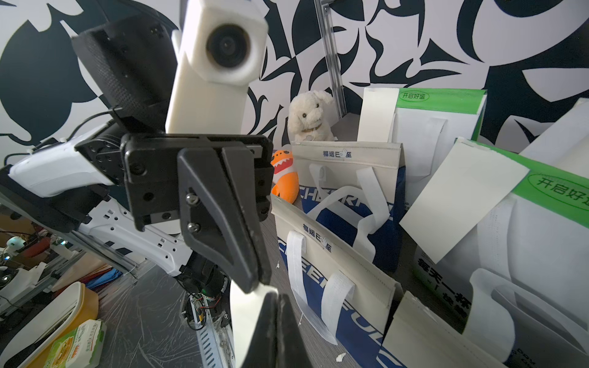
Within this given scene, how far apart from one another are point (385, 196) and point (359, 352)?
21.8 centimetres

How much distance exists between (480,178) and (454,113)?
0.513 ft

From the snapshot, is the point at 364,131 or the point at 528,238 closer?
the point at 528,238

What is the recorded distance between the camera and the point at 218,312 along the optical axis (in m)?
0.508

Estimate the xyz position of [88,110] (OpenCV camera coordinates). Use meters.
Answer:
(-0.493, -0.177, 0.520)

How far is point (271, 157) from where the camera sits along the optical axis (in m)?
0.172

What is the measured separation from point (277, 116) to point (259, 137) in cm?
67.4

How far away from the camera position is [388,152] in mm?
301

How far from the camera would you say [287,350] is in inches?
2.43

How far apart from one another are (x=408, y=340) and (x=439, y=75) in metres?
0.641

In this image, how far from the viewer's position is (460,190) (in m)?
0.243

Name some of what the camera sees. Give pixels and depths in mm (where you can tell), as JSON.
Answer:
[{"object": "standing bags", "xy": [459, 197], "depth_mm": 244}, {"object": "slip", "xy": [246, 318]}]

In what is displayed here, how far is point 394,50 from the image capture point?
62.0 centimetres

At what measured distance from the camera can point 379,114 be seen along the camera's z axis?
420mm

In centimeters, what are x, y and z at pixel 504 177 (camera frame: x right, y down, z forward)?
(22.5, -0.8, 20.9)

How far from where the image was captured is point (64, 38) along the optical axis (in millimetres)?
454

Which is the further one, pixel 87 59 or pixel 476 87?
pixel 476 87

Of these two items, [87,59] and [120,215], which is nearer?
[87,59]
